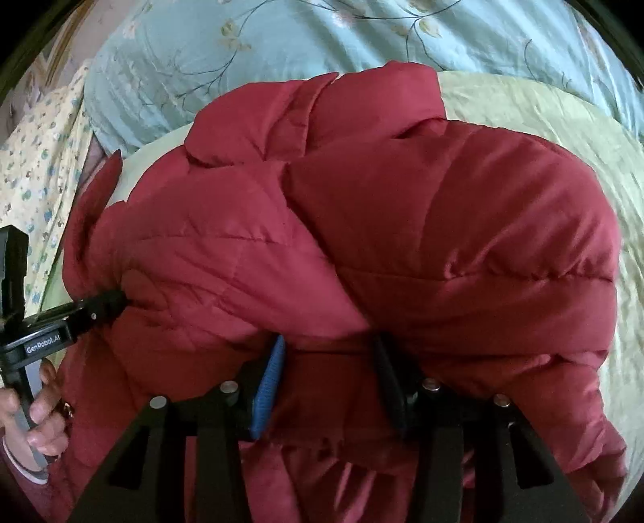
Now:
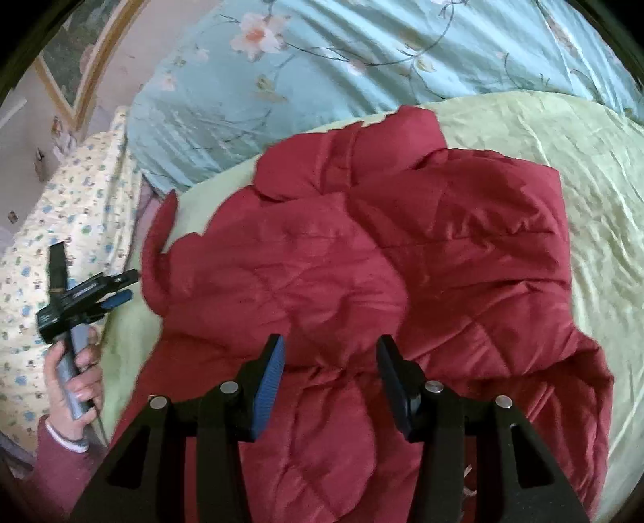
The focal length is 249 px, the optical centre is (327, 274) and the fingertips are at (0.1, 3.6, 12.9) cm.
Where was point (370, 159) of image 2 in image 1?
[340, 117]
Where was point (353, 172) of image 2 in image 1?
[312, 131]
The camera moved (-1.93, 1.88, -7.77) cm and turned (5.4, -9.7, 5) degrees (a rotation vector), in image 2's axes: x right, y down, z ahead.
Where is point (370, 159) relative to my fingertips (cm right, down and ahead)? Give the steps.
Match in image 1: (340, 117)
Lens distortion: too large to triangulate
Depth by eye ≈ 24.3 cm
Right of the camera ≈ 4.7 cm
Down from the camera ≈ -12.3 cm
From the fingertips = (right, down, depth) − fingertips = (4.7, -12.3, 24.3) − (0.1, 3.6, 12.9) = (4.6, -15.9, 11.4) cm
Would the fingertips close on that exact spot? no
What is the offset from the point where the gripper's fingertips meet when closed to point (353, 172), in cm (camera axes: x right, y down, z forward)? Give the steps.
Match in image 1: (312, 131)
Lens distortion: too large to triangulate
Depth by eye ≈ 25.4 cm
Right of the camera ≈ 2.8 cm
Down from the camera ≈ -11.2 cm
From the fingertips = (right, down, depth) − fingertips = (2.8, -11.2, 25.4) − (0.1, 3.6, 12.9) = (2.7, -14.8, 12.5) cm
Would the fingertips close on that exact spot? no
